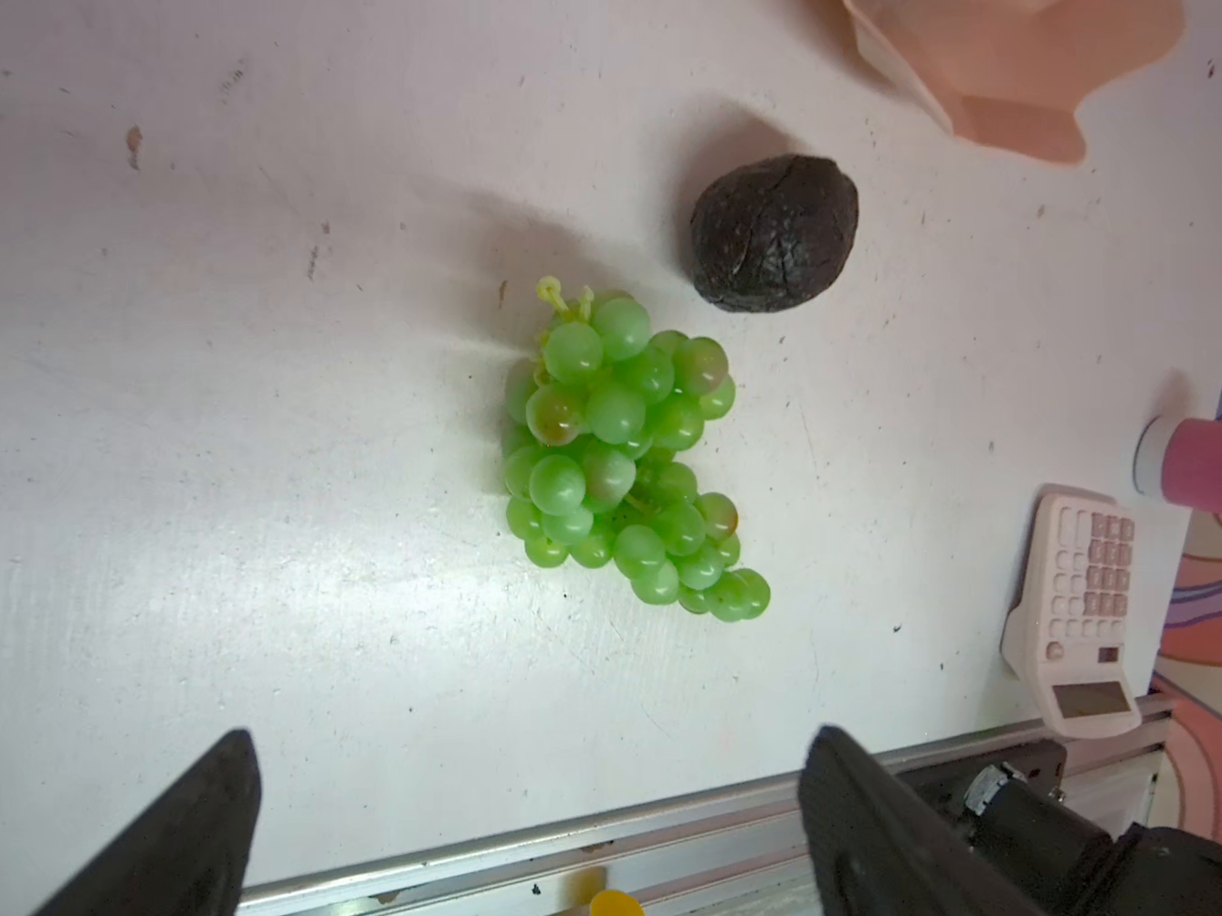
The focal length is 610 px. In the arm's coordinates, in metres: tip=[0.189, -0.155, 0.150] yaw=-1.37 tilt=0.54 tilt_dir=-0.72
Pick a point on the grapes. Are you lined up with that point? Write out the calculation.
Grapes: at (622, 451)
Going straight down, the gripper lands at: (348, 518)
Offset right in the image ≈ 0.079 m
Offset up in the image ≈ 0.026 m
Image right, in the arm's axes = (cos(yaw), sin(yaw)) = (cos(-1.37), sin(-1.37)) = (0.199, -0.980)
Image up, in the arm's axes = (-sin(yaw), cos(yaw)) = (0.980, 0.199)
Move = offset right × image right + offset up × image up = 0.079 × (0.199, -0.980) + 0.026 × (0.980, 0.199) = (0.041, -0.072) m
Target = tip + move = (0.189, -0.155) + (0.041, -0.072) = (0.230, -0.227) m
Length of the move = √(0.041² + (-0.072)²) = 0.083 m
Lined up (within 0.02 m)? 0.083 ≥ 0.02, so no
